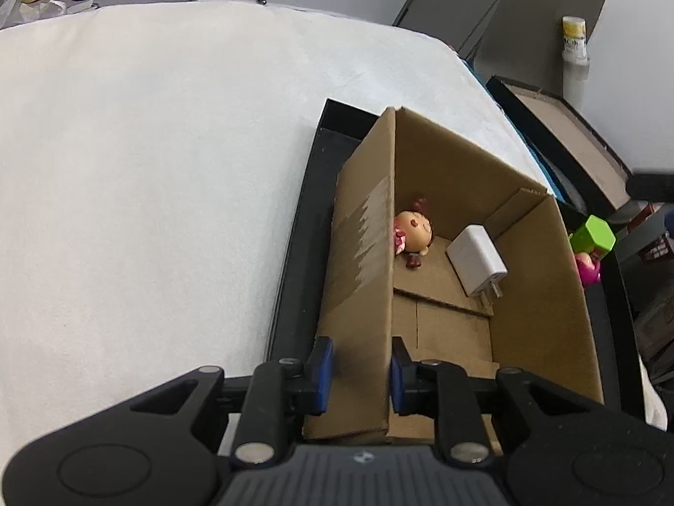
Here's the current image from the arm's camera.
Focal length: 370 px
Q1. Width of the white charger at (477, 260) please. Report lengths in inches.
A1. Approximately 1.6 in

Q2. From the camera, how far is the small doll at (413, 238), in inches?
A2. Approximately 10.2 in

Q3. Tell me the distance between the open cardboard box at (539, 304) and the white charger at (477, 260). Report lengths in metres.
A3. Approximately 0.061 m

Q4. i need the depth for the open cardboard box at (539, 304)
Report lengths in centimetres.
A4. Approximately 24.2 cm

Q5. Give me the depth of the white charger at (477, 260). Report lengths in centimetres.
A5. Approximately 27.8 cm

